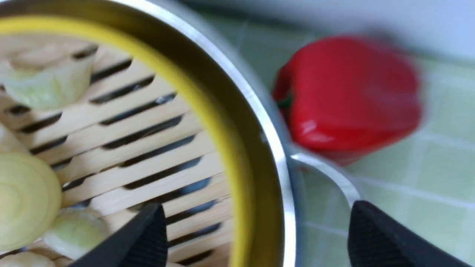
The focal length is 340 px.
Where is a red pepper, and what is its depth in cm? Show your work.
Pixel: (347, 83)
Opposite edges: (322, 39), (375, 149)
Apparent size = sqrt((375 - 322)^2 + (149 - 39)^2) = 122 px
Physical size ≈ 6.2 cm
Distance = focal length * physical size / apparent size = 340 * 6.2 / 122 = 17.3 cm
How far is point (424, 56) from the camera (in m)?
0.217
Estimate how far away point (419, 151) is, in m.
0.217
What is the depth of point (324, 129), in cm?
15.4
